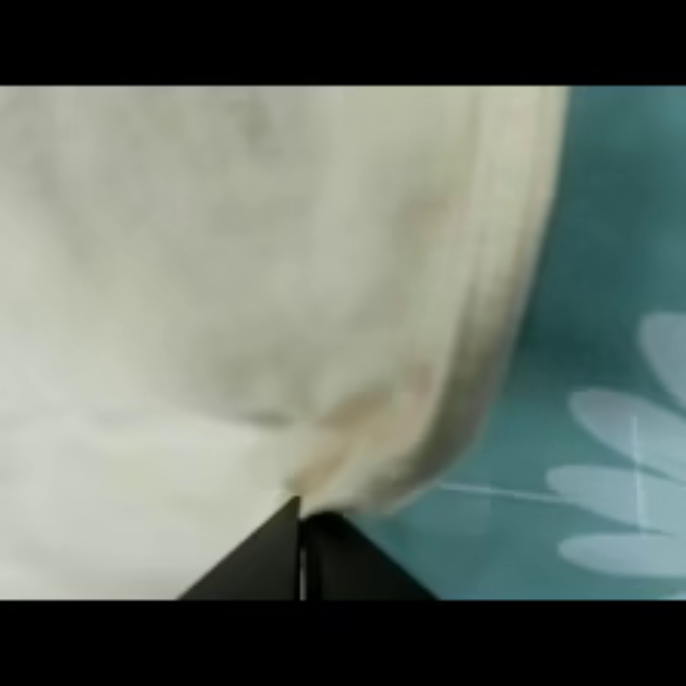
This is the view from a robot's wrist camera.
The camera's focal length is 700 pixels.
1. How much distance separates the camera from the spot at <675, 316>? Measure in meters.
0.116 meters
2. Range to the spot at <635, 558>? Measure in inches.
6.4 inches
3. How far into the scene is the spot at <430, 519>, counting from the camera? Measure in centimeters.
18.3 centimeters
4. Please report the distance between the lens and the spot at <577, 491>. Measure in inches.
6.1 inches
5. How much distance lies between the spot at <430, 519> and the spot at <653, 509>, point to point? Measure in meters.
0.054 meters
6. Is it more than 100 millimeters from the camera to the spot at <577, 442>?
yep
